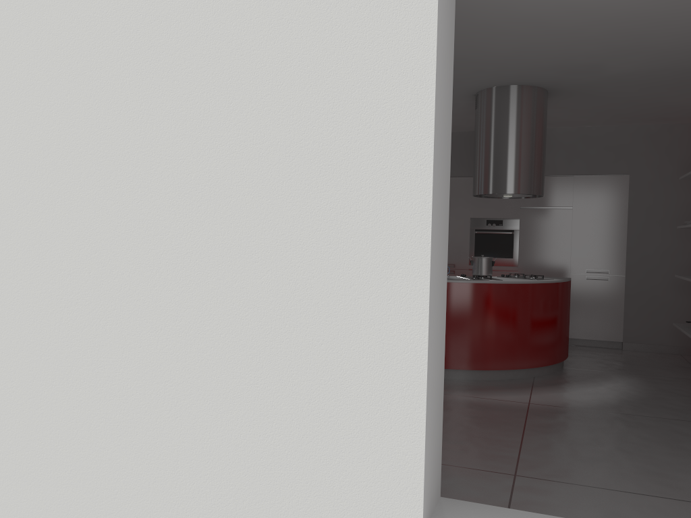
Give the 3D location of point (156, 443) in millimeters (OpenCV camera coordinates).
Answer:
(-701, 683, 2215)

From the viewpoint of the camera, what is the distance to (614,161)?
6.95m

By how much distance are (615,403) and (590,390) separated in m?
0.39

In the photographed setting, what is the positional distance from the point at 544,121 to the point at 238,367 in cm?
425

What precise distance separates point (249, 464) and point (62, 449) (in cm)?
84

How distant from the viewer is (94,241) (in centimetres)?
229

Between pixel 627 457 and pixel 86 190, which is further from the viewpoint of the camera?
pixel 627 457

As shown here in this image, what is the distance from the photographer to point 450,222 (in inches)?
300

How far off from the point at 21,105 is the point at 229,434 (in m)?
1.55

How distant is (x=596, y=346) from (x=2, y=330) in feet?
21.1

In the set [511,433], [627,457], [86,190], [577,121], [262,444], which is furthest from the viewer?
[577,121]

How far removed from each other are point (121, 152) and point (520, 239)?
5.90 meters

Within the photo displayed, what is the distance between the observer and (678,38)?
13.0ft

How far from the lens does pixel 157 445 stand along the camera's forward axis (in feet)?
7.27

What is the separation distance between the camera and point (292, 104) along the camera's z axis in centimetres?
200

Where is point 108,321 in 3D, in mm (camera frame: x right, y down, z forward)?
(-899, 237, 2274)

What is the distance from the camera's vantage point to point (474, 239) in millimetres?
7511

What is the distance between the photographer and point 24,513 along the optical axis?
2.44 m

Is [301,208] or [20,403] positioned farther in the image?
[20,403]

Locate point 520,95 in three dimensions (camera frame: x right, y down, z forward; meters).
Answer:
(1.53, -1.43, 5.24)

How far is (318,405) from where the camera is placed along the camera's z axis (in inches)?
78.4

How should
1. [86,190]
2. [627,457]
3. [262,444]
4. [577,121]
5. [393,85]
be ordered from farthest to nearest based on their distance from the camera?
1. [577,121]
2. [627,457]
3. [86,190]
4. [262,444]
5. [393,85]
